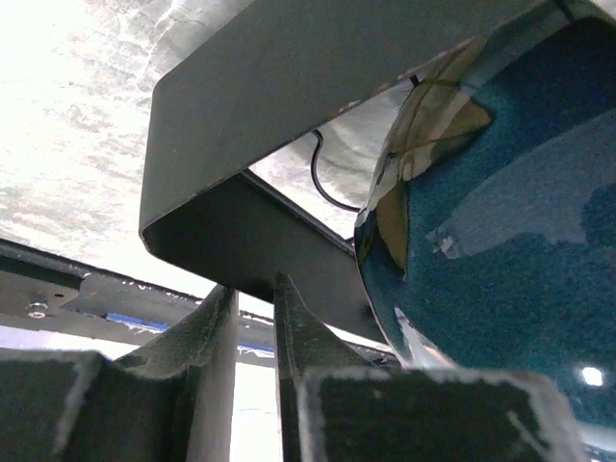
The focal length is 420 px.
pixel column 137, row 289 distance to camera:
28.7 cm
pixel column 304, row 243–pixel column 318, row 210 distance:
5.0 cm
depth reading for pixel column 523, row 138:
8.6 cm
